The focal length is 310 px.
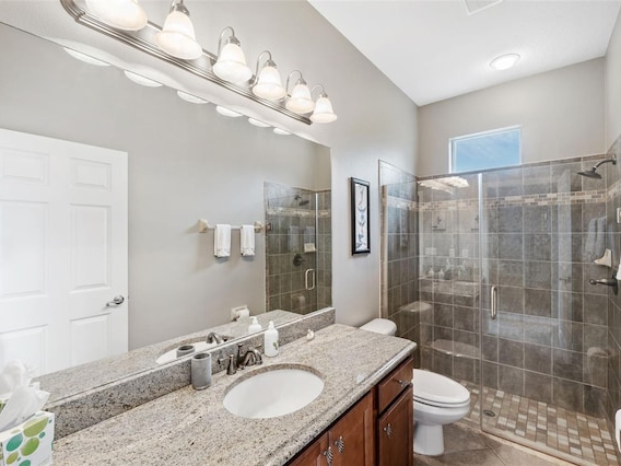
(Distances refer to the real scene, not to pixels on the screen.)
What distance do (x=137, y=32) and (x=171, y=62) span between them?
0.46ft

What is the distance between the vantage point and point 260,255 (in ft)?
5.12

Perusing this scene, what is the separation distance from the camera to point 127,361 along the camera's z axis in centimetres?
108

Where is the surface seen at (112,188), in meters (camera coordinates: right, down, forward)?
(-0.67, -0.15, 1.04)

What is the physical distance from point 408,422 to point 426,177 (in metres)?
2.46

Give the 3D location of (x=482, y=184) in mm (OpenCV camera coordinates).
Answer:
(1555, -439, 2775)

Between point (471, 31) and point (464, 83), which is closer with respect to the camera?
point (471, 31)

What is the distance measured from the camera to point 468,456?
201 centimetres

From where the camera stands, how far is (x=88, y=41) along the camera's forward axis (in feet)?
3.27

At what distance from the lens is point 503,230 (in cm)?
272

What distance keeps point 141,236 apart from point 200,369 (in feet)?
1.75

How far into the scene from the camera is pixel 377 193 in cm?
257

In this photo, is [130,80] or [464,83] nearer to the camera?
[130,80]

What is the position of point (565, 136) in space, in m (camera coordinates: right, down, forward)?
(2.22, -0.84, 2.67)

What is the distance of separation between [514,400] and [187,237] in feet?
9.68

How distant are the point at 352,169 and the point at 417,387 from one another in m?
1.60

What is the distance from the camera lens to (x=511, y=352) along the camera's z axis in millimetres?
2712

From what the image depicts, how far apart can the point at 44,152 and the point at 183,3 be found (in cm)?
77

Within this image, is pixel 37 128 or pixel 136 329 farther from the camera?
pixel 136 329

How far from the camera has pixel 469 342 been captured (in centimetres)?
288

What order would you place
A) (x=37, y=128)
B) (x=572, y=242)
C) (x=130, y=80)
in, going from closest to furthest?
(x=37, y=128) < (x=130, y=80) < (x=572, y=242)

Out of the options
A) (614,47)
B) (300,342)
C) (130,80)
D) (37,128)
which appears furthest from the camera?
(614,47)

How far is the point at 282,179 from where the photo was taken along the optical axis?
1696 millimetres
